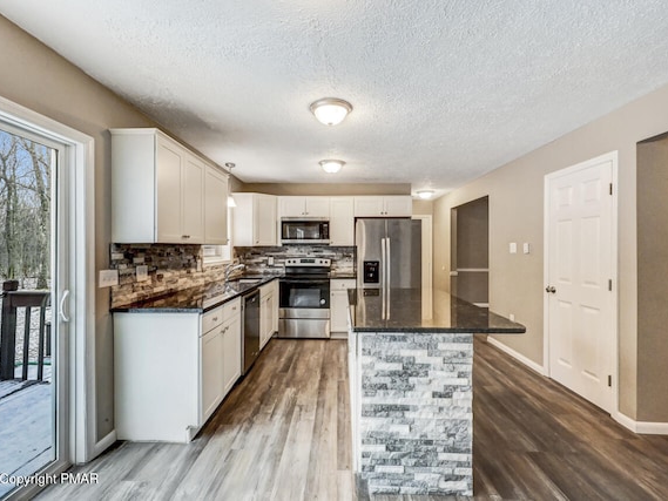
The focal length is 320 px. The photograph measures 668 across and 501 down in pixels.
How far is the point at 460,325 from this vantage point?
5.26 feet

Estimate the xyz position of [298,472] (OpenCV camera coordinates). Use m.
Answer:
(-0.21, 1.29, 1.86)

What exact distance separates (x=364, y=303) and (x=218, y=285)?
2.00 m

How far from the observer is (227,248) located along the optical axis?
4.60 meters

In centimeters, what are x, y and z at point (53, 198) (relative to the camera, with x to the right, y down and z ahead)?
(-162, -30, 181)

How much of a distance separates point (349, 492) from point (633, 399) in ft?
7.19

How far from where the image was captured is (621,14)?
58.9 inches

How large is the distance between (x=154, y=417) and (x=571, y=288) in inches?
142

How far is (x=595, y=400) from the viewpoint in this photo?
270cm

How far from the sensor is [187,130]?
115 inches

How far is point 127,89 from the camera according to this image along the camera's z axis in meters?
2.13

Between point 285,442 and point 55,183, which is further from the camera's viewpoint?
point 285,442

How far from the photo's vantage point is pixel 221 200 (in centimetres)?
337

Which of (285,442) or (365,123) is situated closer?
(285,442)

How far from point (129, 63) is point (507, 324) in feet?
8.32

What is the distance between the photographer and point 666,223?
2333 millimetres

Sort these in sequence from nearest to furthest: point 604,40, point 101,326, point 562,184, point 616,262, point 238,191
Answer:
1. point 604,40
2. point 101,326
3. point 616,262
4. point 562,184
5. point 238,191

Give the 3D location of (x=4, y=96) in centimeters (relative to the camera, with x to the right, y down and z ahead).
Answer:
(-153, -71, 144)

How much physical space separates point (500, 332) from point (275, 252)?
411 centimetres

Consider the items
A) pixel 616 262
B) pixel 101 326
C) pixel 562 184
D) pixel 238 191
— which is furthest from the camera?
pixel 238 191

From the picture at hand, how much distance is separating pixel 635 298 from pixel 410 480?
6.82ft

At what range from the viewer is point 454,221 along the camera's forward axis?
247 inches

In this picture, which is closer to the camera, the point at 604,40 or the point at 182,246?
the point at 604,40
